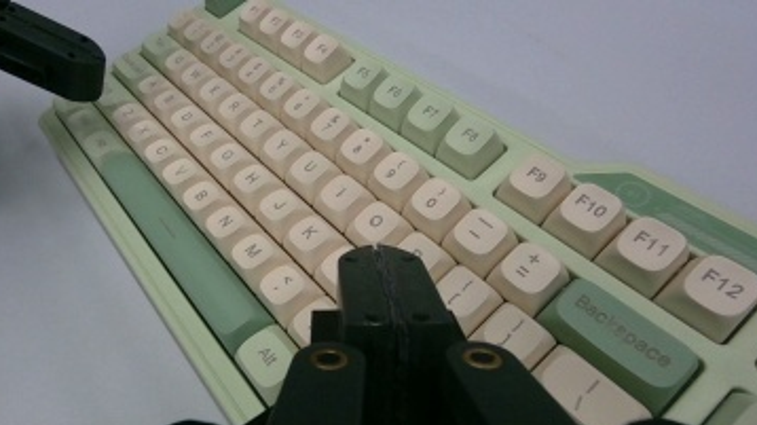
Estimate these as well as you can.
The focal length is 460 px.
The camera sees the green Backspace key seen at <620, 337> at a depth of 4.7in.
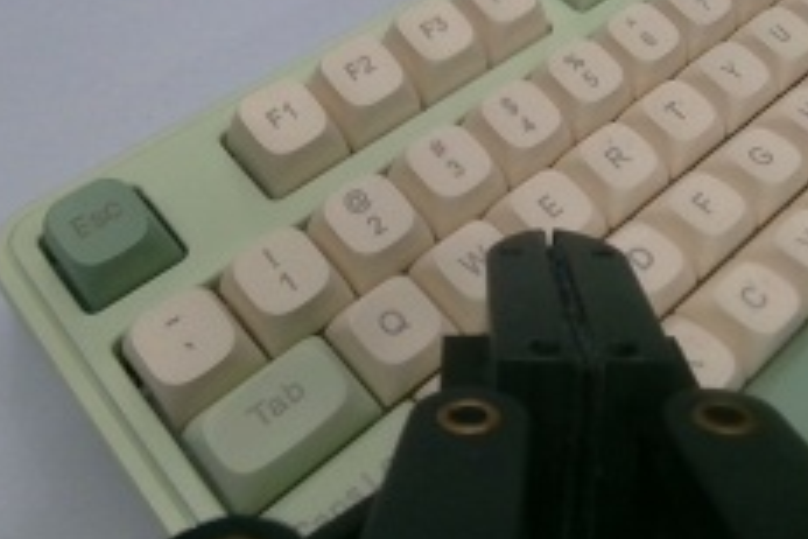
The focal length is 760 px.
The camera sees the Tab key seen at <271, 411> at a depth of 4.7in.
